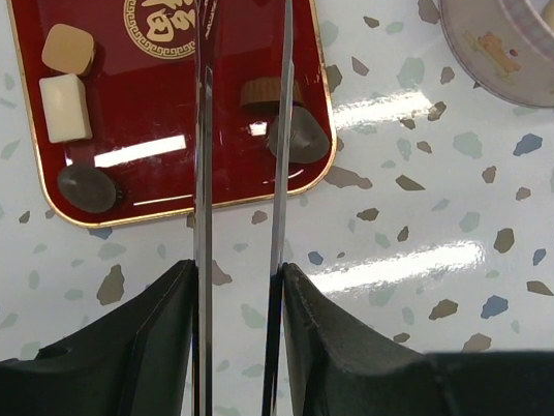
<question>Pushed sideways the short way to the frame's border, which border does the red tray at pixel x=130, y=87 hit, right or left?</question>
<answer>left</answer>
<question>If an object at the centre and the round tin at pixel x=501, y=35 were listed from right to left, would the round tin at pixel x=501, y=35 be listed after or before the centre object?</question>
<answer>before</answer>
